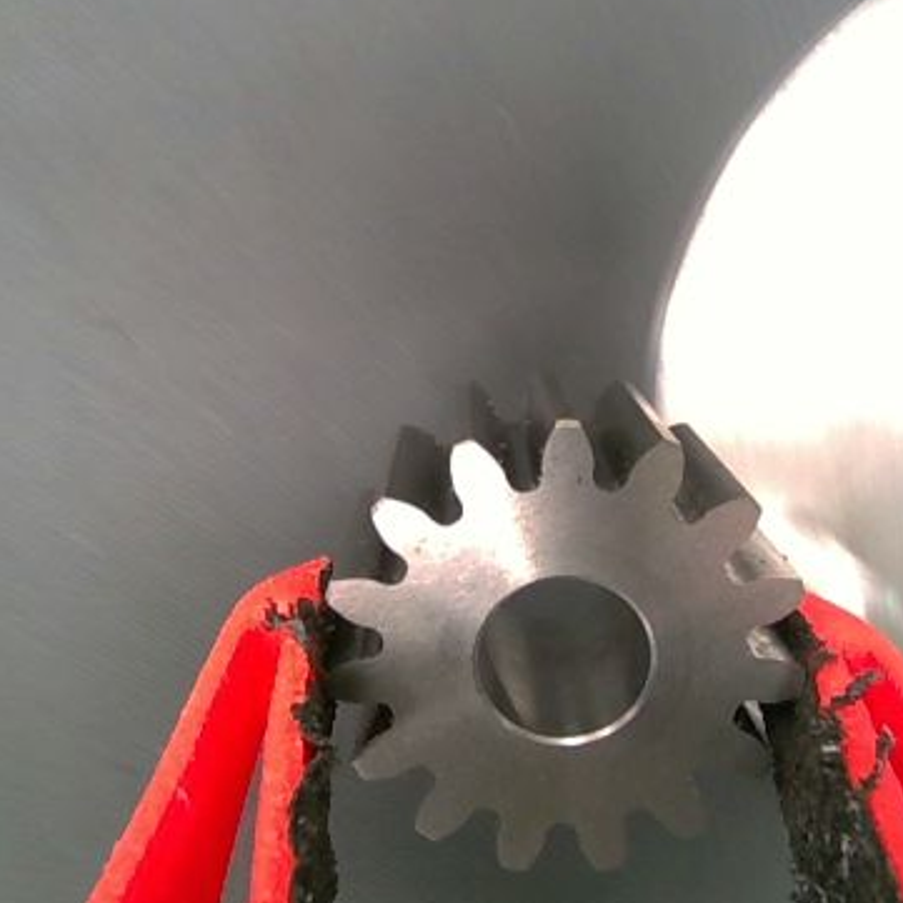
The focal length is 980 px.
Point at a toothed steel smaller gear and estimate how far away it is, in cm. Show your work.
Position in the image: (654, 596)
Endpoints: (377, 635), (775, 620)
Apparent size = √((775 − 377)² + (635 − 620)²) = 398 px
Real size ≈ 3.3 cm
Depth = focal length × real size / apparent size = 980 × 3.3 / 398 = 8.1 cm
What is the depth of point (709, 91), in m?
0.14
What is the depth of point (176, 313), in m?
0.14
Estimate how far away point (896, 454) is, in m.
0.14
